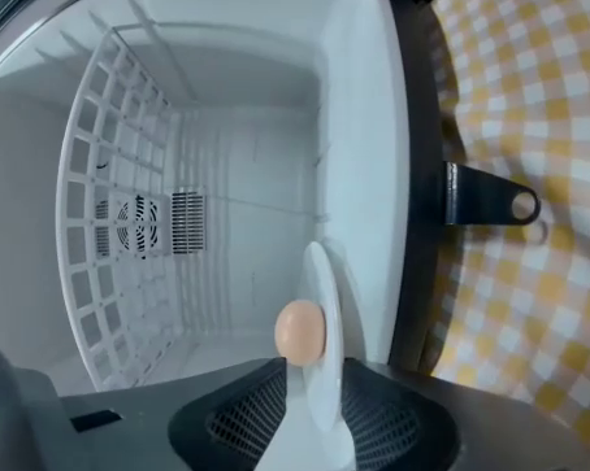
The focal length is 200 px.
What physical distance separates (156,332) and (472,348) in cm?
37.0

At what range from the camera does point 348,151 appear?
0.125 m

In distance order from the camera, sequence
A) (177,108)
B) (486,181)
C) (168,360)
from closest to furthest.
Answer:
(486,181)
(168,360)
(177,108)

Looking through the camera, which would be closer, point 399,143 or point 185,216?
point 399,143

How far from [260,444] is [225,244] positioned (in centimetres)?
24.5

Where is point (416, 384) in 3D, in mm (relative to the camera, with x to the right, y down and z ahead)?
(49, 59, 57)

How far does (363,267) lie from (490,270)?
0.065 metres

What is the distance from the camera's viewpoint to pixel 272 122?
275 millimetres

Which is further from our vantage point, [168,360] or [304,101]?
[304,101]

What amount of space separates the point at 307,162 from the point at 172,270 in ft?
0.821

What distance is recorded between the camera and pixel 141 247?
10.18 inches

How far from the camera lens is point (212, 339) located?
25.4 centimetres

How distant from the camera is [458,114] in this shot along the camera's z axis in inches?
3.22

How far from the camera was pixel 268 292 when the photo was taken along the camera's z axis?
279 mm

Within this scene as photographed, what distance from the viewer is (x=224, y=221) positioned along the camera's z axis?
0.277 m

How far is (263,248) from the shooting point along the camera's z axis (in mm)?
280

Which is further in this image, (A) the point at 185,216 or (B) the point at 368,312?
(A) the point at 185,216

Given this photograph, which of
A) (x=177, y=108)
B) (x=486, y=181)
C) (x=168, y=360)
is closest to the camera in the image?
(x=486, y=181)

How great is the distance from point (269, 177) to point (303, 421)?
11.42 inches

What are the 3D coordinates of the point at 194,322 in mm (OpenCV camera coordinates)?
(-158, 130, 270)

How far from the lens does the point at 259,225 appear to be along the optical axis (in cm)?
27.9

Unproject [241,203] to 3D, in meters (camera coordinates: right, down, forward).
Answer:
(-0.076, -0.047, 0.277)

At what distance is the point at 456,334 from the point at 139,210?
37.4cm
